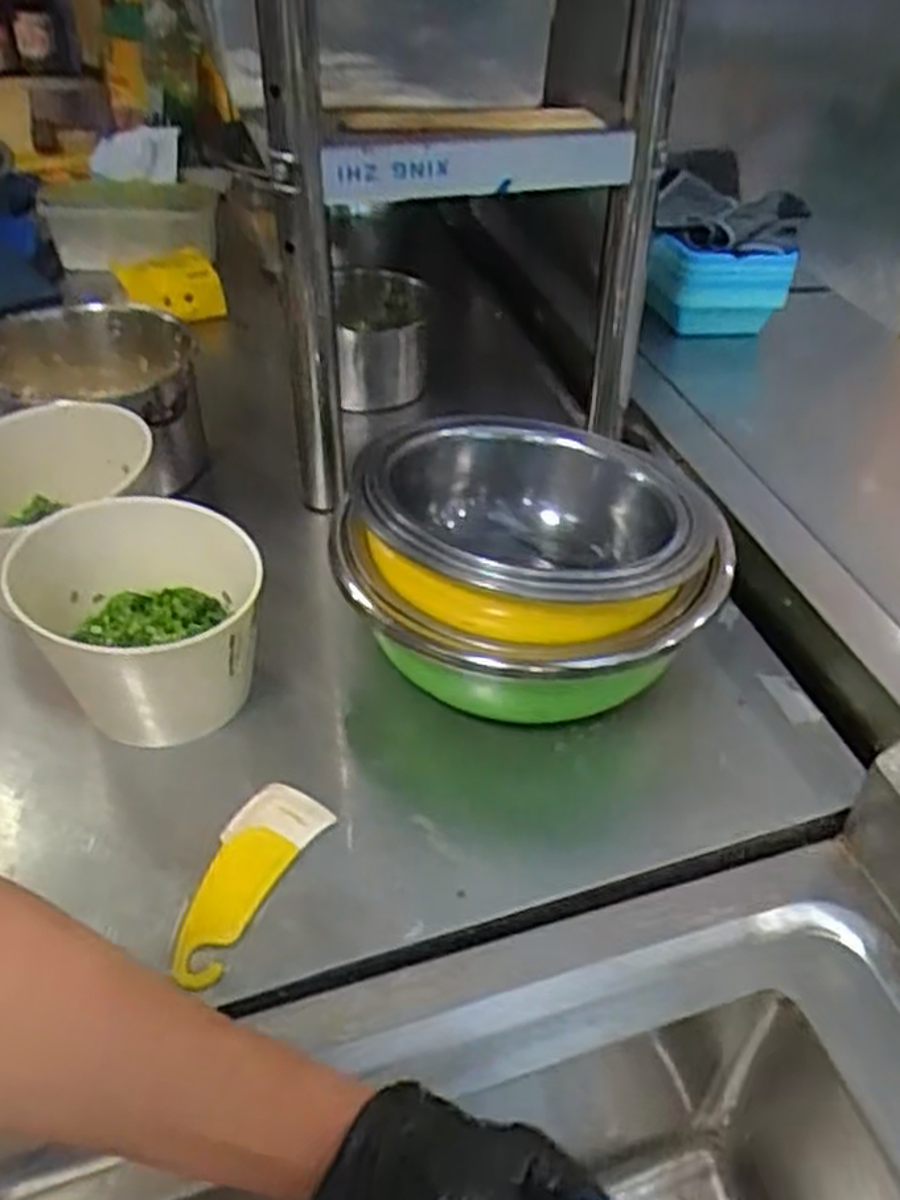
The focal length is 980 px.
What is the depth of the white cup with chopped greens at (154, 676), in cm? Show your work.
Opposite edges: (0, 583), (264, 583)
True size: about 16.7 cm
Apparent size = 264 - 0 = 264 px
Depth = focal length * true size / apparent size = 980 * 16.7 / 264 = 62.0 cm
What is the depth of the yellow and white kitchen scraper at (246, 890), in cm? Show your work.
Opposite edges: (306, 793), (171, 976)
True size: about 12.9 cm
Apparent size = sqrt((306 - 171)^2 + (976 - 793)^2) = 227 px
Depth = focal length * true size / apparent size = 980 * 12.9 / 227 = 55.7 cm
